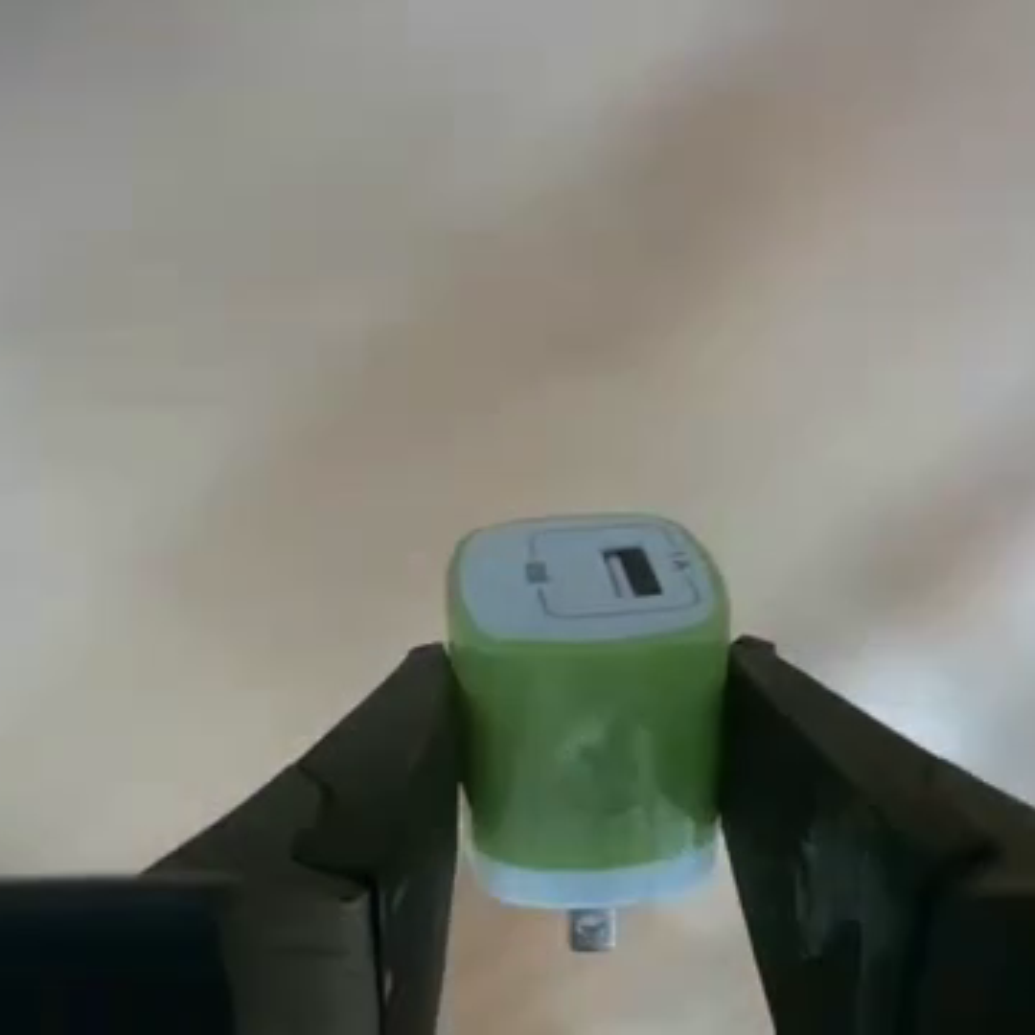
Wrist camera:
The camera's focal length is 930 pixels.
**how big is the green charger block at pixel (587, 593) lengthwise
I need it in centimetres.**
It measures roughly 4.2 centimetres.

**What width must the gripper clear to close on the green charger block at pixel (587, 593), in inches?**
It measures about 1.0 inches.

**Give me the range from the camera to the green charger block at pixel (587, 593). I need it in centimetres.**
I'd say 9.6 centimetres.

